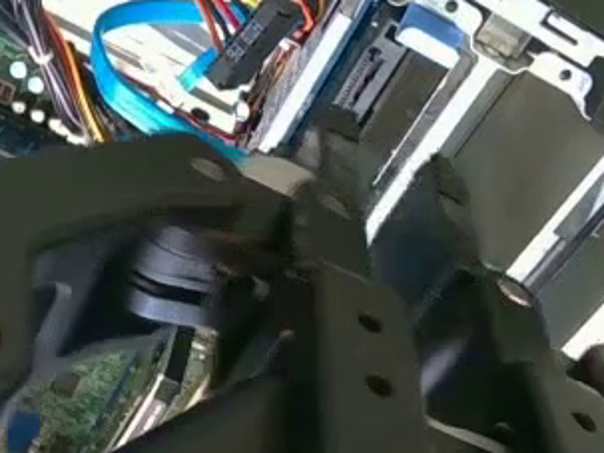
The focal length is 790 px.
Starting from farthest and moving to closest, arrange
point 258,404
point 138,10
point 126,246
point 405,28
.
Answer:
point 138,10
point 405,28
point 126,246
point 258,404

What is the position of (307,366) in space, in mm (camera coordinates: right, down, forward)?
(1, 15, 86)

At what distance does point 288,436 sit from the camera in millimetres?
82

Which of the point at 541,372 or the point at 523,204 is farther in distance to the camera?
the point at 523,204

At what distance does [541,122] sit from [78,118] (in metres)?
0.18

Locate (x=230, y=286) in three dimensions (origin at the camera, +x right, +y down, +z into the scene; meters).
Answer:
(-0.010, 0.009, 0.114)

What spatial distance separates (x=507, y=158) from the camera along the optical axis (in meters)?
0.31

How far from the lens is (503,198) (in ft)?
0.95

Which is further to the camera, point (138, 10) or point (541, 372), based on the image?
point (138, 10)

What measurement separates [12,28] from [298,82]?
0.439ft

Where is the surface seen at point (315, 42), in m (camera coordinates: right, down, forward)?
(0.004, -0.053, 0.226)

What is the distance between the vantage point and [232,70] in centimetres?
18.0

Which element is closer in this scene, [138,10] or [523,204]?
[138,10]

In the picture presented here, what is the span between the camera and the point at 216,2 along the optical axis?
0.673ft

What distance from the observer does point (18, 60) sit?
362 millimetres

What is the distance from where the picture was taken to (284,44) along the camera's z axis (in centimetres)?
28.2

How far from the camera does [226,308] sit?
0.11 m

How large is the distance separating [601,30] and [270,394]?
13.7 cm

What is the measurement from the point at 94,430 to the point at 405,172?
332 millimetres

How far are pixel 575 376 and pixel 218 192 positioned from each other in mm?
61

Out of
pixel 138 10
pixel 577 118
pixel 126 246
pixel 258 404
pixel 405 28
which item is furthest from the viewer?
pixel 577 118

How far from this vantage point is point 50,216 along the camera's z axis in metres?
0.09
